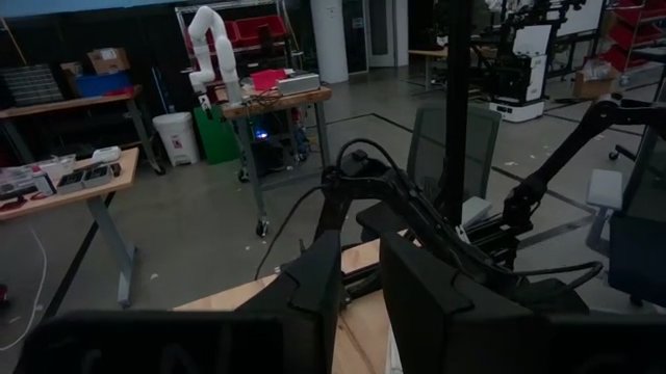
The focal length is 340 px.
How far from the camera would you say the surface at (396,88) is (m)? Answer in JSON. Answer: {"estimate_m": 6.42}
camera to the surface at (286,249) distance pls
Answer in m. Answer in JSON. Answer: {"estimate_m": 2.55}
I'd like the distance from the camera to the surface at (528,132). Answer in m. Answer in JSON. Answer: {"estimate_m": 4.15}
Out of the surface at (369,313) and the surface at (506,55), which one is the farther away? Answer in JSON. Answer: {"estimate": "surface at (506,55)"}
How far apart, point to point, are the surface at (528,132) and the surface at (396,88) (m)? Answer in JSON. Answer: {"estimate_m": 2.85}
